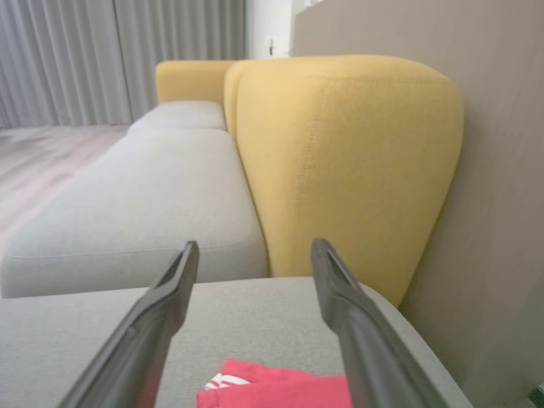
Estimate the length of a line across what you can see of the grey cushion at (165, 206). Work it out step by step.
Actual size ≈ 53.2 cm
Edge pixels: (35, 217), (252, 199)
Size in pixels = √((252 − 35)² + (217 − 199)²) = 218 px
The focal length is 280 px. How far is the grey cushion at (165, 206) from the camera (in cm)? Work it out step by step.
Distance = focal length × actual size / size in pixels = 280 × 53.2 / 218 = 68.3 cm
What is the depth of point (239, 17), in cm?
308.2
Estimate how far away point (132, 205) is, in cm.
67.0
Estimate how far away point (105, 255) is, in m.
0.561
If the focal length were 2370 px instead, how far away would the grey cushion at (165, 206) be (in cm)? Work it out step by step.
Distance = focal length × actual size / size in pixels = 2370 × 53.2 / 218 = 578.4 cm
